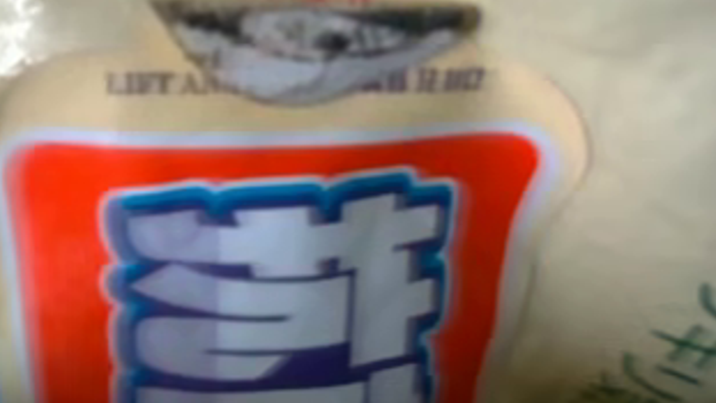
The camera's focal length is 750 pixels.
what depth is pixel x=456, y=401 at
7.4 centimeters
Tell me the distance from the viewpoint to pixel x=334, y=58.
6.2 centimeters
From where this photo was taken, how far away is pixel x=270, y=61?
6.1 centimeters
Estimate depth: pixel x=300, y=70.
6.1 centimeters
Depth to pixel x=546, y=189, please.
7.1 centimeters
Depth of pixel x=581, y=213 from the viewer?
7.3 centimeters
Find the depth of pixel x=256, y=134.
6.1 centimeters
